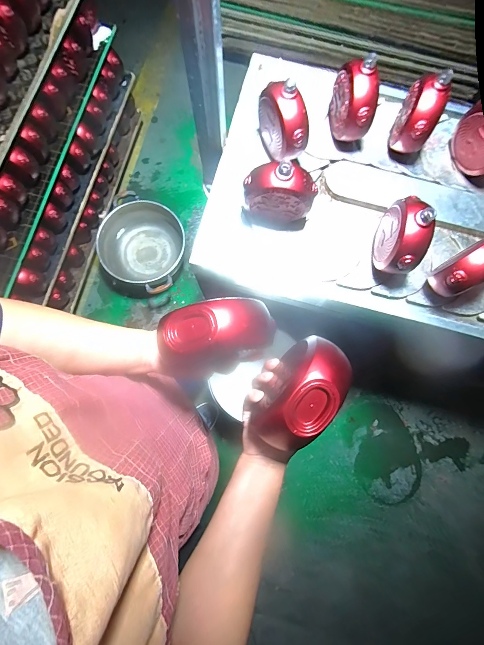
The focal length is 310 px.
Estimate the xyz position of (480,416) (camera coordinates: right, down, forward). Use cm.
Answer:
(89.2, 35.0, 115.1)

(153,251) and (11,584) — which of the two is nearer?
(11,584)

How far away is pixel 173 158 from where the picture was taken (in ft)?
4.493

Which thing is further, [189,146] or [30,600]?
[189,146]

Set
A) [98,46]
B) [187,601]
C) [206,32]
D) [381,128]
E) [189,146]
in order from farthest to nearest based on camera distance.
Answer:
[189,146], [98,46], [381,128], [206,32], [187,601]

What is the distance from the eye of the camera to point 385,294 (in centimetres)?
63.0

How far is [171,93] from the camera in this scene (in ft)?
4.527

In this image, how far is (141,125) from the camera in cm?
135.3

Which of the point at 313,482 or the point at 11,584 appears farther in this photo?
the point at 313,482

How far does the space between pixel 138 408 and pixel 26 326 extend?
154 mm

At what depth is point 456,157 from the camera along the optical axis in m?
0.665

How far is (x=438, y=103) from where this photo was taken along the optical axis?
1.885ft

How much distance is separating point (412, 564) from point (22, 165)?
5.934 feet

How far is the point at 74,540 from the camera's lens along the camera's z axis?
15.4cm

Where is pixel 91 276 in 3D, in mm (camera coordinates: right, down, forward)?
(-629, -192, 1280)

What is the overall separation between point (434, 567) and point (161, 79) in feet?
7.490

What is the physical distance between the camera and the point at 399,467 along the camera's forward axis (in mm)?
1198

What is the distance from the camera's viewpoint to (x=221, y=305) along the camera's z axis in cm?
33.0

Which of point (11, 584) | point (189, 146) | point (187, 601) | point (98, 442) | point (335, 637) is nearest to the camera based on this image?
point (11, 584)

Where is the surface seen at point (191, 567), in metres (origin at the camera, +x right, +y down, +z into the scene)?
(-0.052, 0.254, 0.321)

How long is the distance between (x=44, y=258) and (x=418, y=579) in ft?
5.662

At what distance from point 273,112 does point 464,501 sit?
1438 millimetres

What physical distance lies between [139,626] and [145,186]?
145.1cm
